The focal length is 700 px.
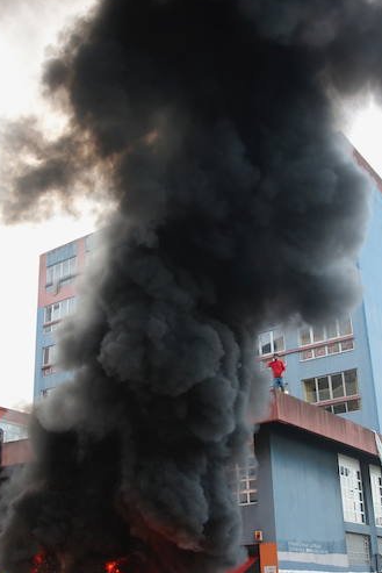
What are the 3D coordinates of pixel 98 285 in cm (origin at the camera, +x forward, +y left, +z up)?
(1521, 203, 2)

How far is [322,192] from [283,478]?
1319 centimetres

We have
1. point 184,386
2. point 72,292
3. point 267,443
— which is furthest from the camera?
point 72,292

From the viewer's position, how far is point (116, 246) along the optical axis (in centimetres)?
1477

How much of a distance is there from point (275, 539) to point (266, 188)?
13345mm

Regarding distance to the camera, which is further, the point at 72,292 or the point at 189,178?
the point at 72,292

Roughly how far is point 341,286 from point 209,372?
11.6 ft

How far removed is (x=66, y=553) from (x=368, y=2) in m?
12.1

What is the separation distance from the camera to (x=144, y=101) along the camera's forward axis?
46.9ft

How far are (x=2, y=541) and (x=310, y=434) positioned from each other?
45.3 ft

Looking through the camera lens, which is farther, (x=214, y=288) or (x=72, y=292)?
(x=72, y=292)

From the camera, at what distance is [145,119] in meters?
14.4

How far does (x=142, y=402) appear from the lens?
14002 mm

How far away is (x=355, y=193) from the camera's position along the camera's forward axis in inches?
564

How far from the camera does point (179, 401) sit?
13.6 m

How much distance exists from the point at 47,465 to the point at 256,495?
10.2 m

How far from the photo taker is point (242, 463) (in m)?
15.0

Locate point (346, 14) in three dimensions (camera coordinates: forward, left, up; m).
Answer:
(13.32, -2.81, 4.91)

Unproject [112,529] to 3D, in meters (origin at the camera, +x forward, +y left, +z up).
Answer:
(14.38, 1.67, -5.14)

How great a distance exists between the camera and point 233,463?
14667 millimetres

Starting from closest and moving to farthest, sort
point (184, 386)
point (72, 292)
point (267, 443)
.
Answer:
point (184, 386)
point (267, 443)
point (72, 292)

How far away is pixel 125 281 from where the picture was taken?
47.5 ft
